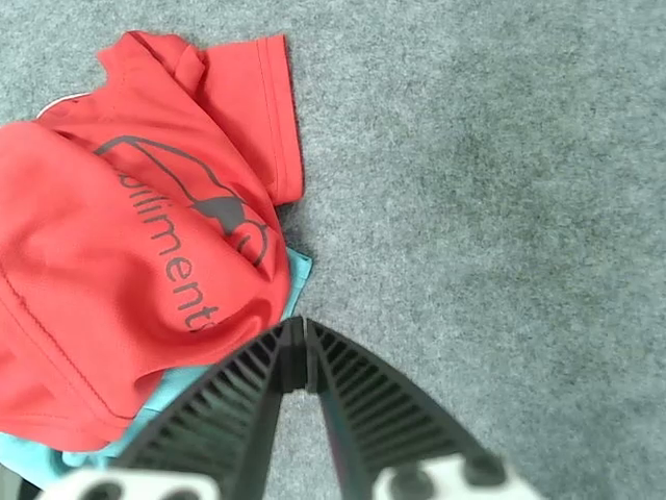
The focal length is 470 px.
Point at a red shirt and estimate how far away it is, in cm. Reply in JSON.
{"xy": [126, 208], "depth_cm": 20.5}
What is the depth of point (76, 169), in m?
0.207
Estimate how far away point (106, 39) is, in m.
0.266
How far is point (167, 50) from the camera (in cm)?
24.5
